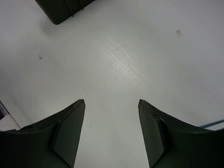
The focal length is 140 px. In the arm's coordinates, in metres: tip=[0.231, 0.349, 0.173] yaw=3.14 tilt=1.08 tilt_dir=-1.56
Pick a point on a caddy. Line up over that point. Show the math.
Caddy: pixel (63, 10)
Going straight down, the gripper lands at: (113, 109)
Error right in the picture ~ -0.119 m
Error up in the picture ~ 0.233 m
Picture right, in the arm's axes = (cos(yaw), sin(yaw)) = (cos(3.14), sin(3.14)) = (-1.000, 0.002)
Picture up, in the arm's axes = (-sin(yaw), cos(yaw)) = (-0.002, -1.000)
Move = error right * picture right + error up * picture up = -0.119 * (-1.000, 0.002) + 0.233 * (-0.002, -1.000) = (0.119, -0.233) m
Goal = tip + move = (0.231, 0.349) + (0.119, -0.233) = (0.350, 0.116) m
Length of the move = sqrt(0.119**2 + (-0.233)**2) = 0.262 m
Lined up to begin with (within 0.02 m)? 0.262 >= 0.02, so no
